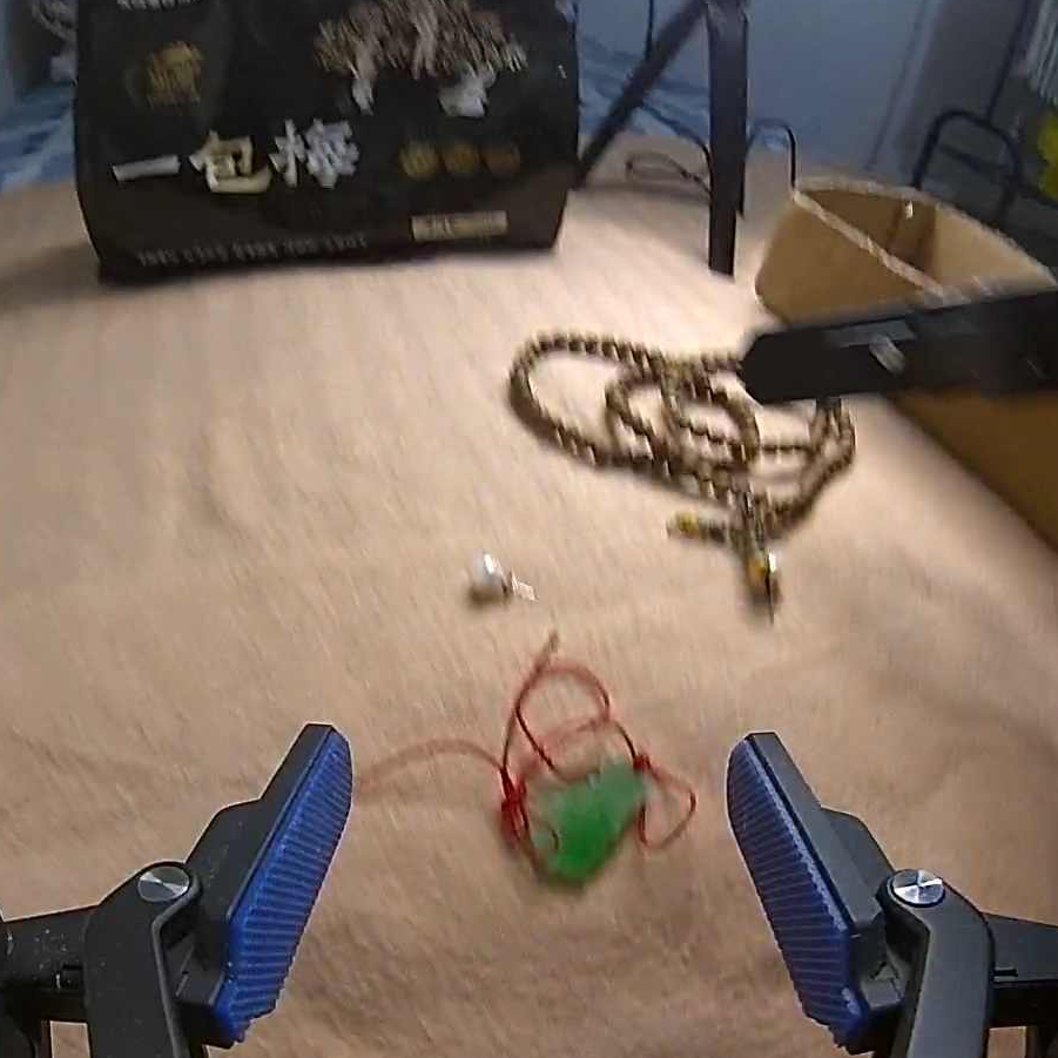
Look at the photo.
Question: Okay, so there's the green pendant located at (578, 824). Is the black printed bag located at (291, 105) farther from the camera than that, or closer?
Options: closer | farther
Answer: farther

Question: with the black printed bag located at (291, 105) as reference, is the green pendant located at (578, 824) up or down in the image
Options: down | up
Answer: down

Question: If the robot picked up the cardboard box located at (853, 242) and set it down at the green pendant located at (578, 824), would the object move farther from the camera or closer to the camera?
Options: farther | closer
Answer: closer

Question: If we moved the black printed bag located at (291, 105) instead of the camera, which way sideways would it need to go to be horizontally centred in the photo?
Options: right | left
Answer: right

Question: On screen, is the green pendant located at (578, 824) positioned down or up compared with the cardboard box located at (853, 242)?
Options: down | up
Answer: down

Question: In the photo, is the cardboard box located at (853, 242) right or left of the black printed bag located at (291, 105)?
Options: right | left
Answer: right

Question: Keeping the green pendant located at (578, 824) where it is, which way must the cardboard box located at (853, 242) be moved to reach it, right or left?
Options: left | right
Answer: left

